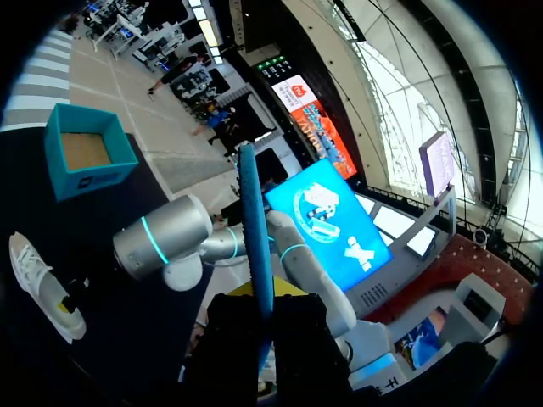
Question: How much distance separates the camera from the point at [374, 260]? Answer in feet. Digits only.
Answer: 4.0

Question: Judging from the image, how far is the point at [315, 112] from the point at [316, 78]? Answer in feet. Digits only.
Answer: 5.1

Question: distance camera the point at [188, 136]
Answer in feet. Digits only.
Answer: 14.7

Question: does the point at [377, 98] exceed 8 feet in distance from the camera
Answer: Yes.

